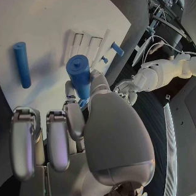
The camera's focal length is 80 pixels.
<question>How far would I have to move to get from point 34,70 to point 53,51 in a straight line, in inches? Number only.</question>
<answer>1.5</answer>
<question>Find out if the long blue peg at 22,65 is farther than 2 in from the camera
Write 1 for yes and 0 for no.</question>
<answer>1</answer>
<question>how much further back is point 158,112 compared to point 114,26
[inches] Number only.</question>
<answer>77.0</answer>
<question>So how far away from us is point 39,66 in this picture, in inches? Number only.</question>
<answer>4.1</answer>
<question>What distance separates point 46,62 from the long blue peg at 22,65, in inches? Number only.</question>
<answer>1.8</answer>
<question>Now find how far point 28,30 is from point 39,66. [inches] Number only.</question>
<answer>2.0</answer>
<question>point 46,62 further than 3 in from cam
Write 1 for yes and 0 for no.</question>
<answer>1</answer>
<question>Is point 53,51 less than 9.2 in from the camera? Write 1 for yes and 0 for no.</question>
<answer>1</answer>
